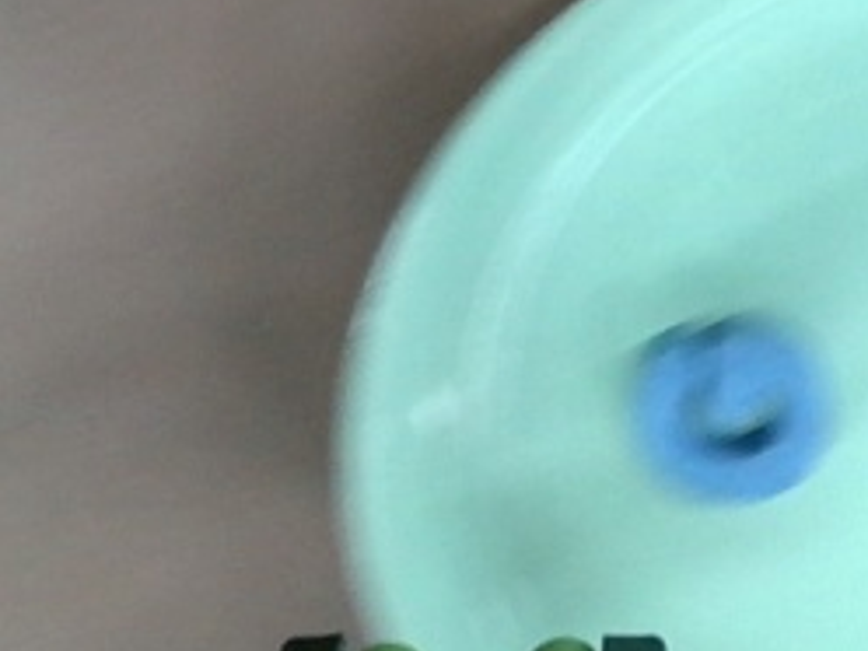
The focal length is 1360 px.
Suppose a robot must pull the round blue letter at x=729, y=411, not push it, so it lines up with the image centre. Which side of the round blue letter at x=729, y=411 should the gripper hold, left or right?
left
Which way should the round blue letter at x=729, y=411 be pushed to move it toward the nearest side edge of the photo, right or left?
right
